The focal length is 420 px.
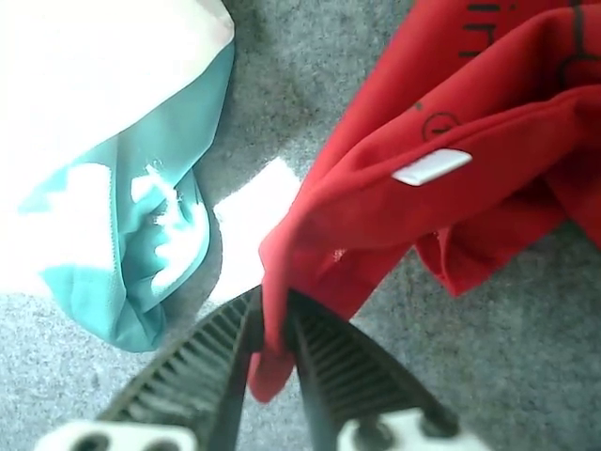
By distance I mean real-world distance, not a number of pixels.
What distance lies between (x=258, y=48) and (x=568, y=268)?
0.547 feet

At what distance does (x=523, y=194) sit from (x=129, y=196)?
166 millimetres

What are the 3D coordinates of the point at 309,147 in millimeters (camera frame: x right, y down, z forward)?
(5, -38, 200)

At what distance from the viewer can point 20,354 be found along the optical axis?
26.9 centimetres

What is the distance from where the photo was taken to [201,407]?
0.082 meters

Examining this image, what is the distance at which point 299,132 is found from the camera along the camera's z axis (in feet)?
0.657

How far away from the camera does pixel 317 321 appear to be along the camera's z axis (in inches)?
4.59

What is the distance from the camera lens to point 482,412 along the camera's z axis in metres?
0.189

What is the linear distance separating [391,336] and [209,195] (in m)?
0.113

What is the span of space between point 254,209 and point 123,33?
10.7cm

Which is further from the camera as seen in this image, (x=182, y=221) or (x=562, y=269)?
(x=182, y=221)

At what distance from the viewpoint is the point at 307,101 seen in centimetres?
19.7

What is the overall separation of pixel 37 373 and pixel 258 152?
0.664 feet

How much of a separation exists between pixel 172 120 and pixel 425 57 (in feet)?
0.367

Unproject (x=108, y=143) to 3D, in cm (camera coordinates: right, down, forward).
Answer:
(-8.4, -3.7, 18.7)

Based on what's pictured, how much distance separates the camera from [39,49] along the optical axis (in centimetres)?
23.1

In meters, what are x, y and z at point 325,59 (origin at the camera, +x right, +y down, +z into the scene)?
(0.012, -0.076, 0.193)

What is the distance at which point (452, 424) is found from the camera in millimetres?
77

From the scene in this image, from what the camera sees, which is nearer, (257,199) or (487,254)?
(487,254)

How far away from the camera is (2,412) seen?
279mm
